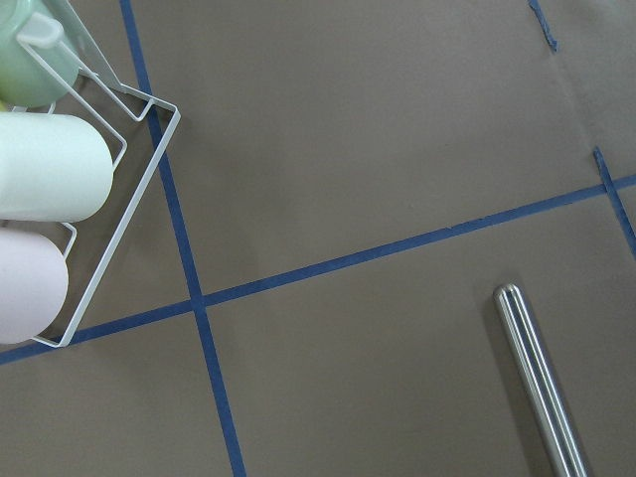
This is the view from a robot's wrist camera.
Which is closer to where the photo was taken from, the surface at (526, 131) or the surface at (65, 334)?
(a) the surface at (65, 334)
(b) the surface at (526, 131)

a

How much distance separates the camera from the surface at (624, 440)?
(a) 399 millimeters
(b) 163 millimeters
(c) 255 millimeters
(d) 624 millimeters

a

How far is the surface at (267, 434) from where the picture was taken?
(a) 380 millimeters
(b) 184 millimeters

a

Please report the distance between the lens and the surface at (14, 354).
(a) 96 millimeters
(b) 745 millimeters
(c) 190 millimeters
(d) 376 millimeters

d

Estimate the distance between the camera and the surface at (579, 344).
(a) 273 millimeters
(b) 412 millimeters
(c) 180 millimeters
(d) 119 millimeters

b

